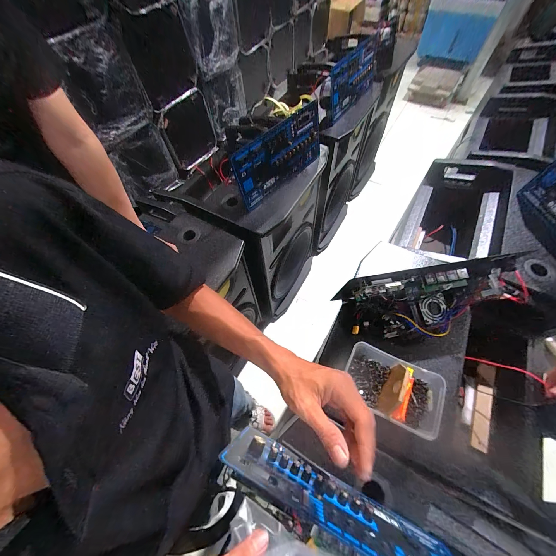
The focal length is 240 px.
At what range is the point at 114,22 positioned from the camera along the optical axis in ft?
2.87

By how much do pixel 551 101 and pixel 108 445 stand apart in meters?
1.72

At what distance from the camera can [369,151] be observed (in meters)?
1.67

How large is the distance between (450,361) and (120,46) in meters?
1.52

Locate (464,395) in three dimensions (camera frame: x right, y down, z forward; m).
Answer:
(0.541, 0.340, 0.705)

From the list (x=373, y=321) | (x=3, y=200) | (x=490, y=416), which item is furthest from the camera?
(x=490, y=416)

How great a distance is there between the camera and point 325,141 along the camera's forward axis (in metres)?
0.97

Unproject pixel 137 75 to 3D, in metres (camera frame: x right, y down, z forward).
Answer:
(-0.593, -0.853, 1.023)

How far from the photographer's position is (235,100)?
152.6 cm

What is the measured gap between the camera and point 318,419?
0.26 metres

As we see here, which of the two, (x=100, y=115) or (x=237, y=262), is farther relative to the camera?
(x=100, y=115)

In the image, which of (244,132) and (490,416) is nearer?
(490,416)

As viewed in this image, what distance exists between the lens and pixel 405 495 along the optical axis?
440 mm

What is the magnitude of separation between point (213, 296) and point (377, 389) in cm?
38.3

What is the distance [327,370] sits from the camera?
287 mm

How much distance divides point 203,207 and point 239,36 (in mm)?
1435

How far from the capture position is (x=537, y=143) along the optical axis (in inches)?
39.73

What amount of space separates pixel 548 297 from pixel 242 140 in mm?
1180

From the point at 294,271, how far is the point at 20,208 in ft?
3.93

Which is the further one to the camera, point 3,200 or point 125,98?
point 125,98

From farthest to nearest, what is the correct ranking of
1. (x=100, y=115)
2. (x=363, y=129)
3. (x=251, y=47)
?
(x=251, y=47) → (x=363, y=129) → (x=100, y=115)

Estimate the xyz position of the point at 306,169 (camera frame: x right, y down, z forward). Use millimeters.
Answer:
(101, -390, 875)

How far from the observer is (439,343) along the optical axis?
1.835 feet
